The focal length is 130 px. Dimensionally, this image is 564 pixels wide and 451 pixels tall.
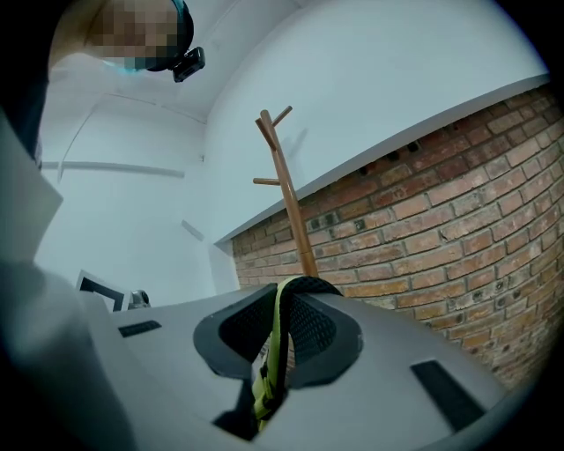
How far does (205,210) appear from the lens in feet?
3.69

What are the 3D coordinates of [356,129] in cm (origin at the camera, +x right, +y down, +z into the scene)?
(20.0, -24.9, 28.7)

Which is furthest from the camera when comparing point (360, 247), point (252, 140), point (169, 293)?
point (169, 293)

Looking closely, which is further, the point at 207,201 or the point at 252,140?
the point at 207,201

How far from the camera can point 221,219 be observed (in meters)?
0.86

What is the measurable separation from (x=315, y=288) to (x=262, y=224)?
721 millimetres

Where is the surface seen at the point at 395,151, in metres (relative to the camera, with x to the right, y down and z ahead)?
(0.377, -0.238, 0.331)

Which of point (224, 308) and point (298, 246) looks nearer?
point (224, 308)

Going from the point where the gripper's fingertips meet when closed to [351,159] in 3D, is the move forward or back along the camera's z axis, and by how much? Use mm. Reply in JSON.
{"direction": "forward", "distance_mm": 211}

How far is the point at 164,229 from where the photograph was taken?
2.760ft

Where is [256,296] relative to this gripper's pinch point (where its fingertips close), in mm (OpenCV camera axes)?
(-10, -3, -24)

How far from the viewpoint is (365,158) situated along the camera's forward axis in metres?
0.32

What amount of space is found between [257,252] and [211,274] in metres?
0.46

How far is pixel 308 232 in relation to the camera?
574mm

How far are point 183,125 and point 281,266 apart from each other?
1.91m

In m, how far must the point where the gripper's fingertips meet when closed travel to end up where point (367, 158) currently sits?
0.41

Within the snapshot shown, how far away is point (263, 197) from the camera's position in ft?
1.81

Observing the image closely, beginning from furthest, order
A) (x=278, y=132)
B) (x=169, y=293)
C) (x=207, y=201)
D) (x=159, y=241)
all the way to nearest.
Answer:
(x=207, y=201) > (x=159, y=241) > (x=169, y=293) > (x=278, y=132)

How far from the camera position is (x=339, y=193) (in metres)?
0.48

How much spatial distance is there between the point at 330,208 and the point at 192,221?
1.09 meters

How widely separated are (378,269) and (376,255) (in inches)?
1.94

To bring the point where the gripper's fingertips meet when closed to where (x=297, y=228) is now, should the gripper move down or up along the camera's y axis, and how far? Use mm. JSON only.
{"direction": "up", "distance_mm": 39}

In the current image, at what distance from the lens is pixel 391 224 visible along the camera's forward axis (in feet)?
1.17

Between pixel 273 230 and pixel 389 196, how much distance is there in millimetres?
558

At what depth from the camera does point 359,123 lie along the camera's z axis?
11.01 inches

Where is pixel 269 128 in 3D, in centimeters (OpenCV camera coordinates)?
(-4.0, -29.3, 36.2)

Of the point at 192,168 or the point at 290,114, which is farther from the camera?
the point at 192,168
